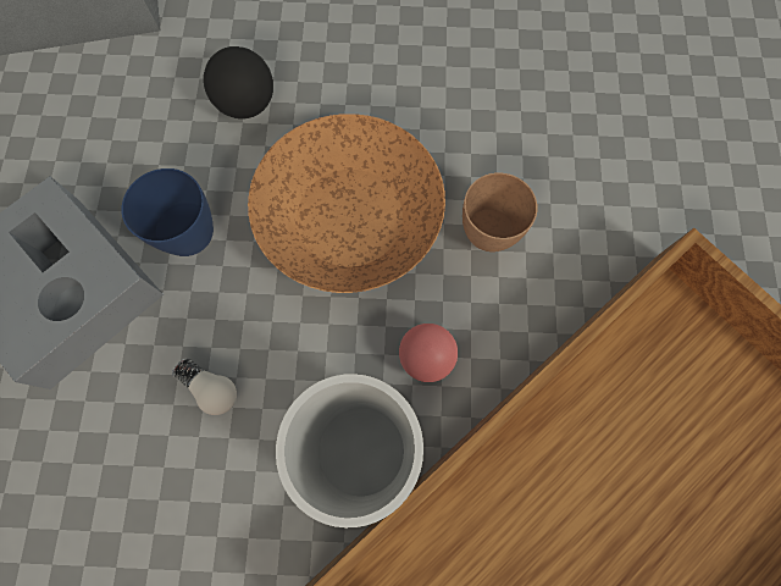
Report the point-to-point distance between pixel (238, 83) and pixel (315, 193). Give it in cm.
10 cm.

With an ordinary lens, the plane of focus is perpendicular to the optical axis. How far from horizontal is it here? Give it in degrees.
17 degrees.

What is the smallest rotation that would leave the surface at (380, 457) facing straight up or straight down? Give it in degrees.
0 degrees.

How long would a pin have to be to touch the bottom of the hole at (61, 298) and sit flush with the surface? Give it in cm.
2 cm.

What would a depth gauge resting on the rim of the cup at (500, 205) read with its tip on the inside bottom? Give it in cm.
4 cm.

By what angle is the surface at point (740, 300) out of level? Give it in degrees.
90 degrees.

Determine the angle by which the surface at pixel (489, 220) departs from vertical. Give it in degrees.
90 degrees.

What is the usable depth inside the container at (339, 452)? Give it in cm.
12 cm.

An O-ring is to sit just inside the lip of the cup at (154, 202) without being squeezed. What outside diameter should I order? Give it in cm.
6 cm.

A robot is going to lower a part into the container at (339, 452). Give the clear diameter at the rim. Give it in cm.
7 cm.

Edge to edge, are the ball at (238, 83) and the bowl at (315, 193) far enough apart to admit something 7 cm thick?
Nope.

